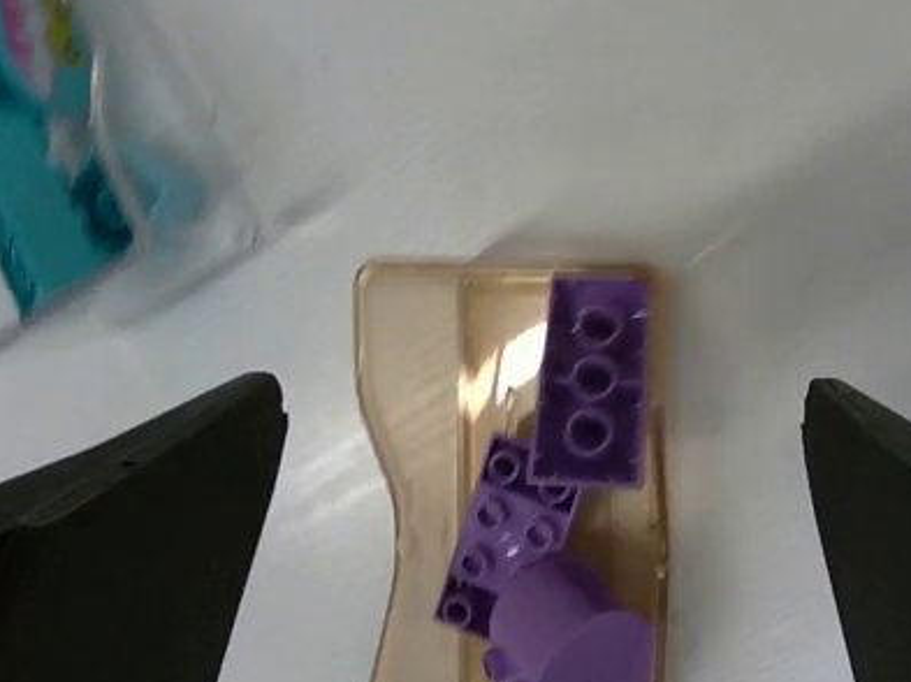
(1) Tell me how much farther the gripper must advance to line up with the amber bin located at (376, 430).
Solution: 7.7 cm.
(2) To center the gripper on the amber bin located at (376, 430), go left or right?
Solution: It's left for the amber bin located at (376, 430).
